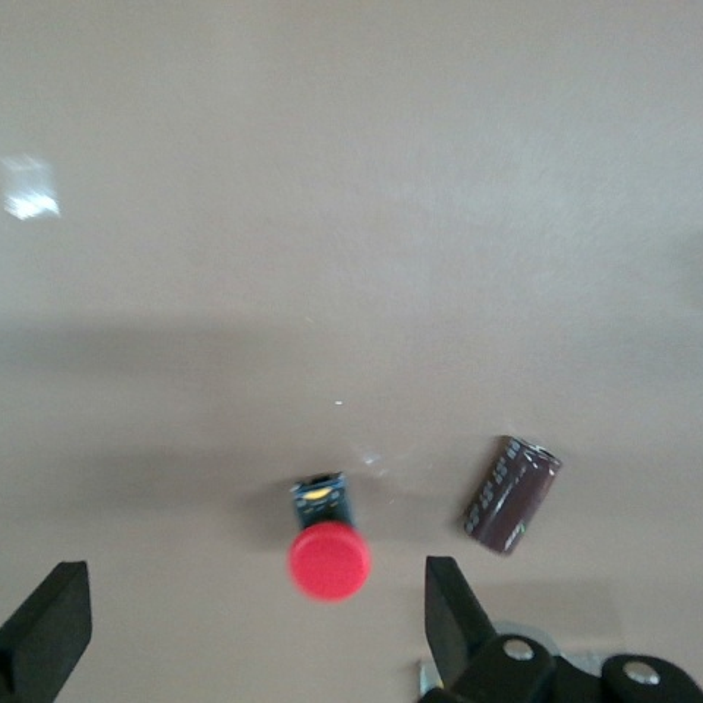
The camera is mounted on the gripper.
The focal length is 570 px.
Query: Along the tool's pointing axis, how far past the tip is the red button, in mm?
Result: 98 millimetres
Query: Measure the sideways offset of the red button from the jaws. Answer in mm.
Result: right: 25 millimetres
